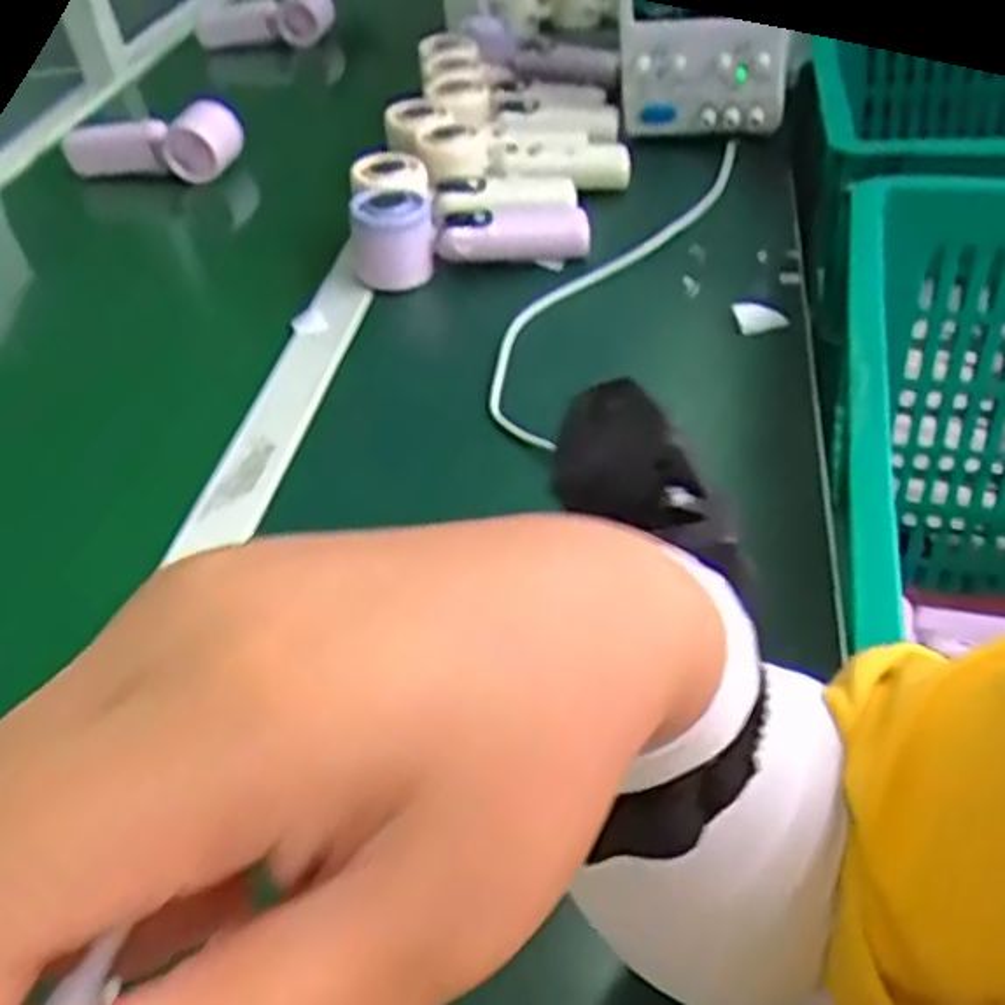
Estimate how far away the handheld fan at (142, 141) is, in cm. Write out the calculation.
Opposite edges: (73, 171), (244, 132)
Physical size ≈ 16.7 cm
Size in the image = √((244 − 73)² + (171 − 132)²) = 175 px
Focal length ≈ 990 px
Distance = focal length × physical size / size in the image = 990 × 16.7 / 175 = 94.5 cm
